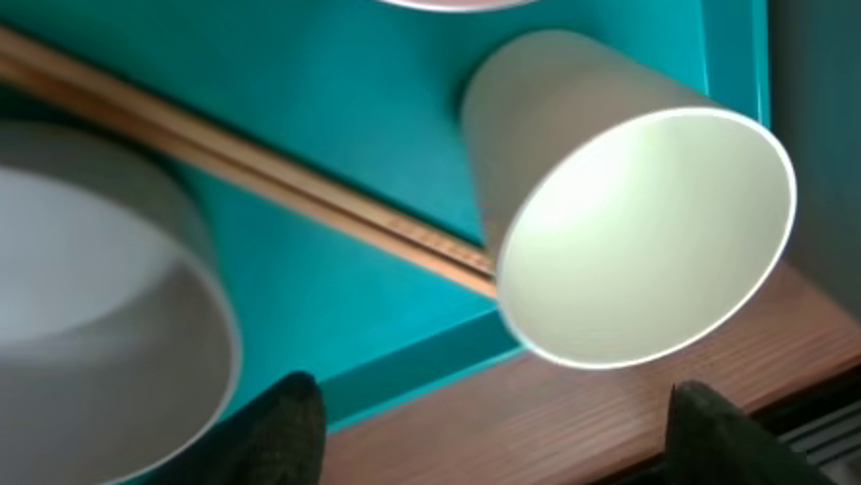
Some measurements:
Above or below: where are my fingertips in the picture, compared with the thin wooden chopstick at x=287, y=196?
below
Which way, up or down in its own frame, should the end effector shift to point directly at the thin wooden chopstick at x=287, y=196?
down
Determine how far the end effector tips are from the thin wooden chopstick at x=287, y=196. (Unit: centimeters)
13.3 centimetres
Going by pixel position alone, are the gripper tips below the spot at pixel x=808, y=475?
no
